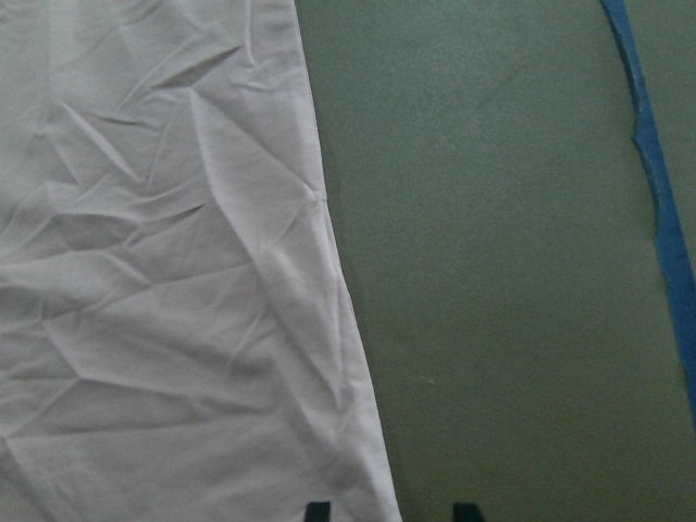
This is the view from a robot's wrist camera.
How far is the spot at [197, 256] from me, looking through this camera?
That's 19.0 centimetres.
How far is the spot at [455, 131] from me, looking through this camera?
That's 19.8 centimetres.
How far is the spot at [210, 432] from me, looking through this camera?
That's 17.2 centimetres.
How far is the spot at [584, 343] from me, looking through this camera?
That's 17.0 centimetres.
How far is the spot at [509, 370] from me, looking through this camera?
That's 17.0 centimetres.
